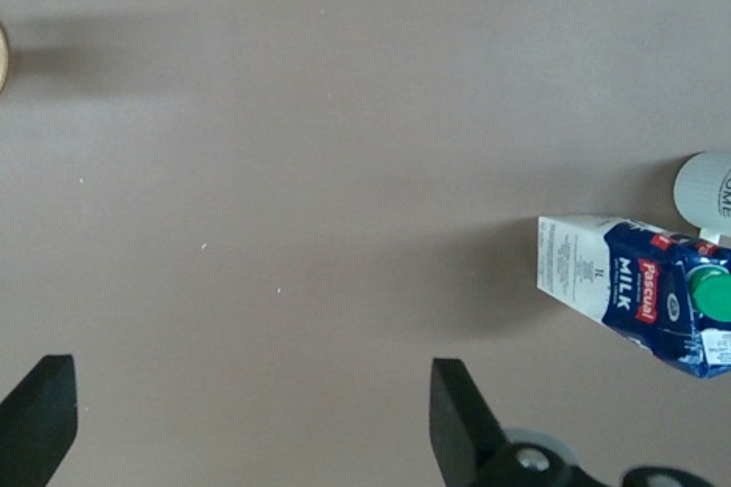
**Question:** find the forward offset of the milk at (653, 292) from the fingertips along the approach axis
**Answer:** 25.1cm

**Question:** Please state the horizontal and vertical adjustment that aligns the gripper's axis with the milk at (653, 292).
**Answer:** 26.2cm to the right / 4.8cm down

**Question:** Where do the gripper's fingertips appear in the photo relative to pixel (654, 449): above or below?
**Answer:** above

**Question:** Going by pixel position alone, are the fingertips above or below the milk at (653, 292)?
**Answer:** below

